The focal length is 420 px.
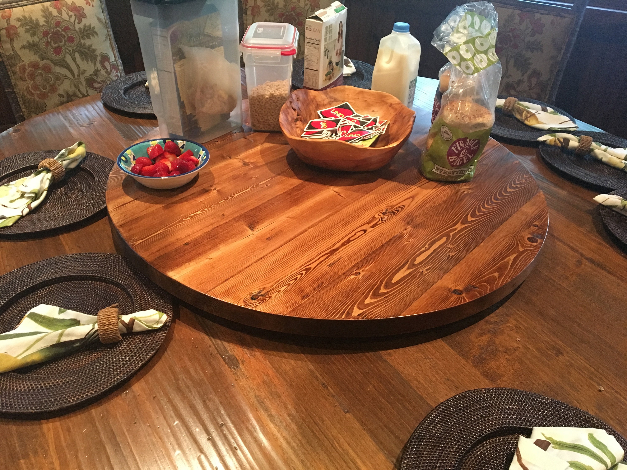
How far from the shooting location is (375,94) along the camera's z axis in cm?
124

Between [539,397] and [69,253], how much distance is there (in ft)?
2.99

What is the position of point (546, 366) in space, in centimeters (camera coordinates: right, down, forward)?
(39, 22, 70)

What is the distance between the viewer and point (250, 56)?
1.14m

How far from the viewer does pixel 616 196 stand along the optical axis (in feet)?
3.31

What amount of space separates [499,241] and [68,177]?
41.6 inches

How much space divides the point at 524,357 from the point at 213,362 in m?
0.52

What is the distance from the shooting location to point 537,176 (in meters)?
1.20

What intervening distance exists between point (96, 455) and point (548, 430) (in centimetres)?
62

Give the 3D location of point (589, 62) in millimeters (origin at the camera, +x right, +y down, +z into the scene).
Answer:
(1440, -901, 2193)

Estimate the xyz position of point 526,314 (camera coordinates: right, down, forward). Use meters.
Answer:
(0.40, 0.15, 0.79)

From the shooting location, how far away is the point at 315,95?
4.13ft

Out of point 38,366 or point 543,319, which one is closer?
point 38,366

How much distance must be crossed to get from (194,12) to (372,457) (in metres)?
1.02

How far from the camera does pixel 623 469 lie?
1.73 ft

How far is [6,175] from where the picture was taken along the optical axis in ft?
3.51

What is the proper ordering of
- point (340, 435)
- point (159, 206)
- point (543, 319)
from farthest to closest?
point (159, 206) → point (543, 319) → point (340, 435)

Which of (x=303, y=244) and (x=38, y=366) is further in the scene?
(x=303, y=244)

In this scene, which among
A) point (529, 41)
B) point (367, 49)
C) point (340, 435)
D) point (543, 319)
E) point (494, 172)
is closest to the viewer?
point (340, 435)

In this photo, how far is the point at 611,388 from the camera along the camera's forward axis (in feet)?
2.20

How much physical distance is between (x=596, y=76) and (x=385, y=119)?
1688 mm

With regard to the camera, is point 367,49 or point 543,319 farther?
point 367,49

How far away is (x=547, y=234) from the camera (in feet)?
3.24
